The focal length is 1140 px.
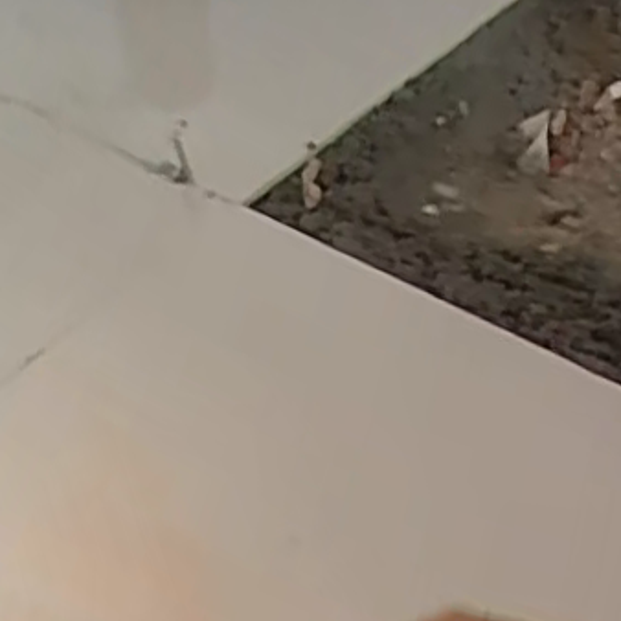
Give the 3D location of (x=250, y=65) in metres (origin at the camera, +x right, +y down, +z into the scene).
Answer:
(-0.073, -0.298, 1.369)

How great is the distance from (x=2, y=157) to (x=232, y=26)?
541 mm

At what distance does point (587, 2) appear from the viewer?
1.009 metres

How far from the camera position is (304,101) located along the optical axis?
1387 mm

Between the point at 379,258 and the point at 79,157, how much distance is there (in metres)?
0.257

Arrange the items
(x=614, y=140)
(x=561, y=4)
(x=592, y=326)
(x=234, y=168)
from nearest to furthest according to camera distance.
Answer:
(x=592, y=326)
(x=614, y=140)
(x=561, y=4)
(x=234, y=168)

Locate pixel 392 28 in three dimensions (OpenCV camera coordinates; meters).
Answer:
(0.093, -0.320, 1.274)

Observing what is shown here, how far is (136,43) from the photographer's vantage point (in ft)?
3.842

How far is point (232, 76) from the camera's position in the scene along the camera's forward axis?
1.392 meters

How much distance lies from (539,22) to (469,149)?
143 millimetres

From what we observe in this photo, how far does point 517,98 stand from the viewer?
3.084ft

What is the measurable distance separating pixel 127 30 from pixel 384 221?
475mm

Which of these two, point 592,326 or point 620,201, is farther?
point 620,201

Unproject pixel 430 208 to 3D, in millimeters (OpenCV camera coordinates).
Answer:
(92, -78, 870)

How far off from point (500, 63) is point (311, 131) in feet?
1.595

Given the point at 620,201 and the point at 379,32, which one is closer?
the point at 620,201

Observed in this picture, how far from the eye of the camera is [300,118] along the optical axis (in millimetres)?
1398

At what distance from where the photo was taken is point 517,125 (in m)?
0.917

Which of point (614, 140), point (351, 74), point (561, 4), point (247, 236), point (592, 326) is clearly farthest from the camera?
point (351, 74)

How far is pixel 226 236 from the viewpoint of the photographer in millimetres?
806

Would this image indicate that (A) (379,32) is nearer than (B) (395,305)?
No

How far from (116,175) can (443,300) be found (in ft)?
0.917

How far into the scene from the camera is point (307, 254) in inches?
30.43
